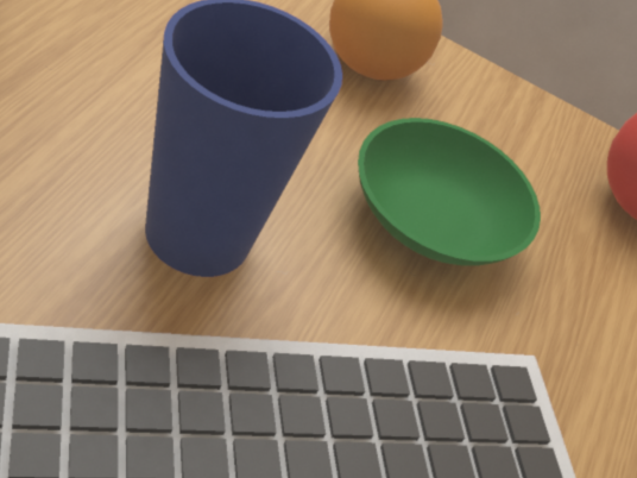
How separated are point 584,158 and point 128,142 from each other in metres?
0.260

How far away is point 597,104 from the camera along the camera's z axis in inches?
35.83

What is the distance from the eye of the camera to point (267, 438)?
350 millimetres

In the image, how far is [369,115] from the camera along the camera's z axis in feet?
1.690

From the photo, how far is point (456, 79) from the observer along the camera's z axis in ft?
1.846

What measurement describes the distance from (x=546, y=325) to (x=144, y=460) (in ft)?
0.690

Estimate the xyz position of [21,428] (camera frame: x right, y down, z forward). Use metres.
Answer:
(-0.100, 0.064, 0.323)

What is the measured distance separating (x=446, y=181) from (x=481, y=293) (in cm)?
6.8

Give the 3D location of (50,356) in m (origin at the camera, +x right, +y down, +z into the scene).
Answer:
(-0.096, 0.042, 0.342)

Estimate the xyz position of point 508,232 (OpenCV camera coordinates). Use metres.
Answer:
(0.092, -0.003, 0.468)

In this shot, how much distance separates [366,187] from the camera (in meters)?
0.440

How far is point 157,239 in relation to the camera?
401 millimetres

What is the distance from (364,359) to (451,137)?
0.503 feet

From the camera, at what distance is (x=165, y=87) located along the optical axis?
34.5 cm

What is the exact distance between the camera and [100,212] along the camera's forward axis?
1.361 feet

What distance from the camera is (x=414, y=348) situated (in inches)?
15.74
